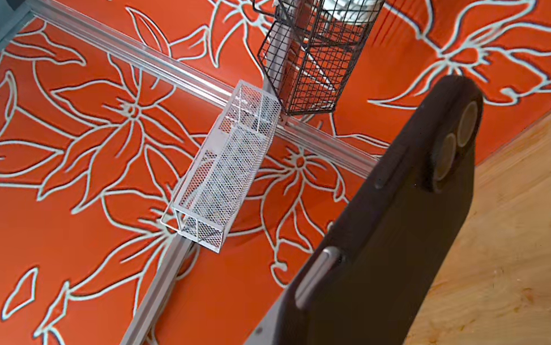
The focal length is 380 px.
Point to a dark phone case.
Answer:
(390, 266)

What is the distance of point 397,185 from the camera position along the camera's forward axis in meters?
0.122

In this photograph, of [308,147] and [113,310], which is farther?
[308,147]

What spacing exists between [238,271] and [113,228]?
0.789ft

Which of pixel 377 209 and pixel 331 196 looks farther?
pixel 331 196

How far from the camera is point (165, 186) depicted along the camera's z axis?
2.467 ft

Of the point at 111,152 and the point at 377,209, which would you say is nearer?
the point at 377,209

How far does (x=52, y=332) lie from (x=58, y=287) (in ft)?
0.224

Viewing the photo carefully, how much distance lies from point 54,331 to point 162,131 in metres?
0.391

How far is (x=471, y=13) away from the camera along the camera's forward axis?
48.8 centimetres

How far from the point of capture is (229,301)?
684mm

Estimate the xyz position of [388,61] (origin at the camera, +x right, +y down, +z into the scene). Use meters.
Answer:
(0.178, -0.161, 0.602)

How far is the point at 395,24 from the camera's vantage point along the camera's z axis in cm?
54.8

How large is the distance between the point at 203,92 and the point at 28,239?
419 millimetres

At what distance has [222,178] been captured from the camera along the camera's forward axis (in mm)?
641

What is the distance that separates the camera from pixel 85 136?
30.34 inches

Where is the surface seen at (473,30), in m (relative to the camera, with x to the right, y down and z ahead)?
(0.260, -0.173, 0.504)

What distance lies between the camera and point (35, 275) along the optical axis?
25.79 inches
